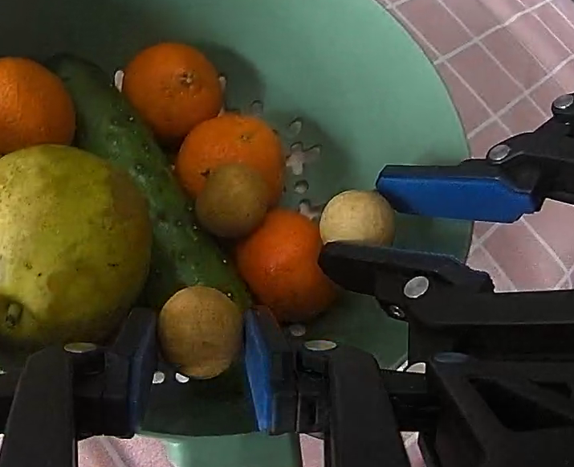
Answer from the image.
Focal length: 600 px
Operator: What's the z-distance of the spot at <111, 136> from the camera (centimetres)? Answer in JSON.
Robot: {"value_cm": 21.1}
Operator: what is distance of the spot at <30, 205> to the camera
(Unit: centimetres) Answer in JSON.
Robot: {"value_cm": 14.8}
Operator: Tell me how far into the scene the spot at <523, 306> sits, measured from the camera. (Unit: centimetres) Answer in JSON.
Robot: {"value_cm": 12.6}
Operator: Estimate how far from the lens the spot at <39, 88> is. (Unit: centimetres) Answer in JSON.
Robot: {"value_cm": 18.4}
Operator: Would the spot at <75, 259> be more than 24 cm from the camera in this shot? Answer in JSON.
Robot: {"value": false}
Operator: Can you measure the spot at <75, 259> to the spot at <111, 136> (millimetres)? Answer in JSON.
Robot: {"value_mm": 75}
